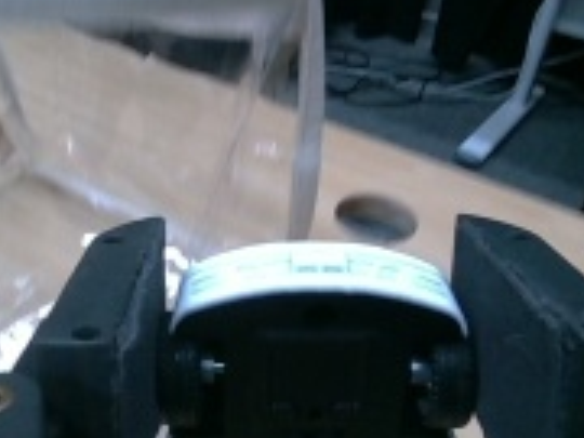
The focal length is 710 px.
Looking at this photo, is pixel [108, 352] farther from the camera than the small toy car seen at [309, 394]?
No
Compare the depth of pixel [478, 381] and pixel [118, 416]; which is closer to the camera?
Pixel [118, 416]
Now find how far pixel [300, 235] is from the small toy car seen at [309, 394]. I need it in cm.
Approximately 22.9 centimeters
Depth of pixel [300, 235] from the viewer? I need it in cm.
Approximately 32.0 centimeters
